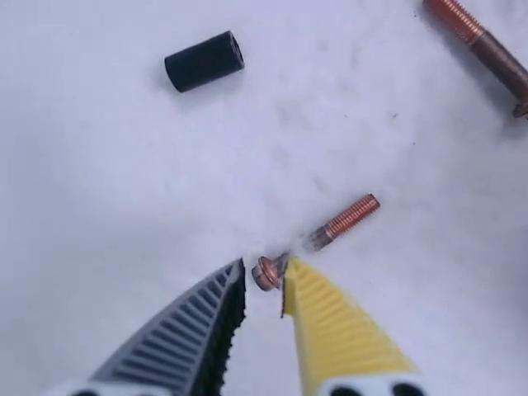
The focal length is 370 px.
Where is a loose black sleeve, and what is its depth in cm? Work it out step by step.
Pixel: (203, 60)
Endpoints: (169, 77), (239, 48)
Size in pixels = √((239 − 169)² + (77 − 48)²) = 76 px
Real size ≈ 3.3 cm
Distance = focal length × real size ÷ size in pixels = 370 × 3.3 ÷ 76 = 16.1 cm
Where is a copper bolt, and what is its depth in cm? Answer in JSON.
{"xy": [343, 222], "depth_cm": 17.9}
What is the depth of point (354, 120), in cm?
17.4
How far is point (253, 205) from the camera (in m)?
0.191
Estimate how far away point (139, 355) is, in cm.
8.2
